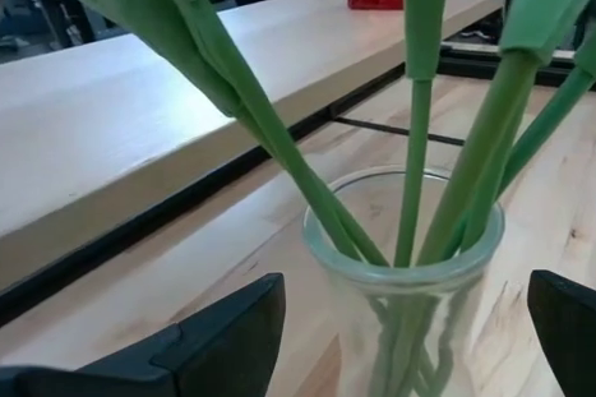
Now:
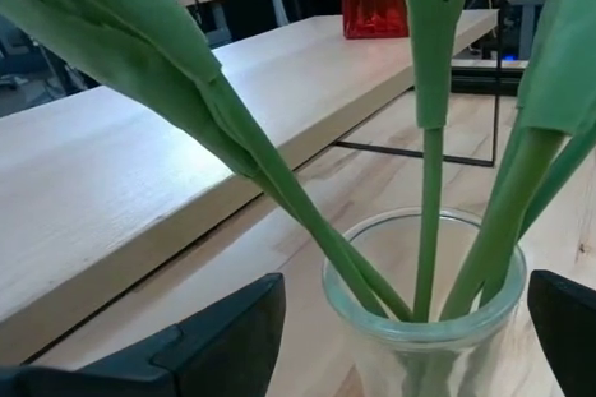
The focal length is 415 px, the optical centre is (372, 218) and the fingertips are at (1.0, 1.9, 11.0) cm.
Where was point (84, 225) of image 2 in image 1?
[75, 163]
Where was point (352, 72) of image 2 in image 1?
[352, 39]
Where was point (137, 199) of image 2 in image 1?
[129, 143]
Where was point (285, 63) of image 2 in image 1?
[287, 28]
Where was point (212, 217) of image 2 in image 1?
[202, 167]
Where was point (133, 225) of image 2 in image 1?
[122, 165]
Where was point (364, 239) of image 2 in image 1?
[348, 192]
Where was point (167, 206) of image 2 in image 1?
[158, 150]
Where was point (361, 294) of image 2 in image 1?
[340, 240]
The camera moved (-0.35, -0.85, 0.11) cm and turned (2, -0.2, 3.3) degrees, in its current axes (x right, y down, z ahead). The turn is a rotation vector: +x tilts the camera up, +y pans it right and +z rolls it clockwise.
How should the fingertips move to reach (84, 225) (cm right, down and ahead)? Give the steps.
Same point in image 1: (75, 163)
Lens distortion: small
Corrected for the turn = (75, 163) rotated by (-2, 0.2, -3.3) degrees = (76, 195)
Shift in y = 195 - 225 = -30 px
Pixels from centre = 195 - 218 = -23 px
Depth = (focal length * move down - pixels from centre * move ahead) / shift = (415 * (-0.85) - (-23) * 0.11) / (-30) = (-352.75 - (-2.53)) / (-30) = -350.22 / (-30) = 11.7 cm
Right of the camera = (x - centre x) * depth / focal length = (84 - 372) * 11.7 / 415 = -8.1 cm
Down from the camera = (y - centre y) * depth / focal length = (225 - 218) * 11.7 / 415 = 0.2 cm
From the fingertips = (right, down, depth) - fingertips = (-8.1, 0.2, 11.7) - (1.0, 1.9, 11.0) = (-9.1, -1.7, 0.7) cm
Between the fingers? no
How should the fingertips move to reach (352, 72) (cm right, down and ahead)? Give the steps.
Same point in image 1: (352, 39)
Lens distortion: small
Corrected for the turn = (352, 39) rotated by (-2, 0.2, -3.3) degrees = (344, 57)
Shift in y = 57 - 72 = -15 px
Pixels from centre = 57 - 218 = -161 px
Depth = (focal length * move down - pixels from centre * move ahead) / shift = (415 * (-0.85) - (-161) * 0.11) / (-15) = (-352.75 - (-17.71)) / (-15) = -335.04 / (-15) = 22.3 cm
Right of the camera = (x - centre x) * depth / focal length = (352 - 372) * 22.3 / 415 = -1.1 cm
Down from the camera = (y - centre y) * depth / focal length = (72 - 218) * 22.3 / 415 = -7.8 cm
From the fingertips = (right, down, depth) - fingertips = (-1.1, -7.8, 22.3) - (1.0, 1.9, 11.0) = (-2.1, -9.7, 11.3) cm
Between the fingers? no
